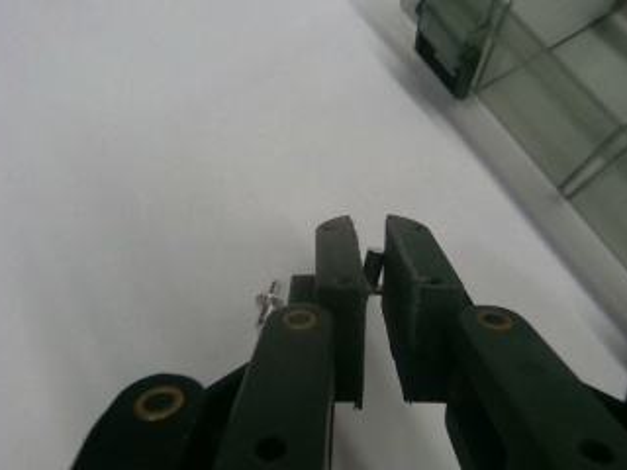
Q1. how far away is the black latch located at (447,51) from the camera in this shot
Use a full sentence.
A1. In camera coordinates, the black latch located at (447,51) has a depth of 13.2 cm.

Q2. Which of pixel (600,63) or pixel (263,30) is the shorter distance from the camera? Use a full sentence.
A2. Looking at pixel (600,63) and pixel (263,30), the camera sits closer to pixel (600,63).

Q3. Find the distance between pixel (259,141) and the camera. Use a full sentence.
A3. The distance from the camera to pixel (259,141) is 15.8 cm.

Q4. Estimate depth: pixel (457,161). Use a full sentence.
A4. Seen from the camera, pixel (457,161) lies at a depth of 14.5 cm.

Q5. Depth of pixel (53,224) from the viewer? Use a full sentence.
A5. Measured from the camera, pixel (53,224) is 15.8 cm away.

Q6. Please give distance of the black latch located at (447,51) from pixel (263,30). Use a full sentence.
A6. Going straight from the black latch located at (447,51) to pixel (263,30) covers 7.9 cm.

